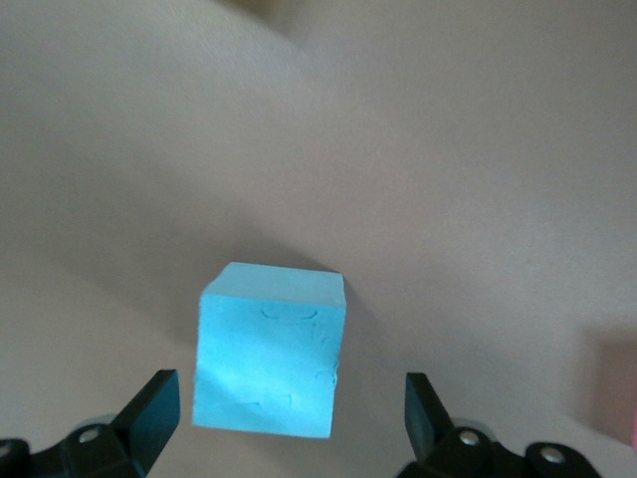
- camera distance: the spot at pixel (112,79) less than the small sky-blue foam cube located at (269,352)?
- No
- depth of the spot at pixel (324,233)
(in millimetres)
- 209 millimetres, roughly.
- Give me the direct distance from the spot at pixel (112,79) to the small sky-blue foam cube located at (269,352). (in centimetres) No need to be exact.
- I get 16 centimetres.
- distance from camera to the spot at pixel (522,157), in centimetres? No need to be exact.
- About 20 centimetres.
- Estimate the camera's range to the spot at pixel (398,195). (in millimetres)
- About 205 millimetres from the camera.
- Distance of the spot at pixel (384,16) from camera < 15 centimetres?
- No
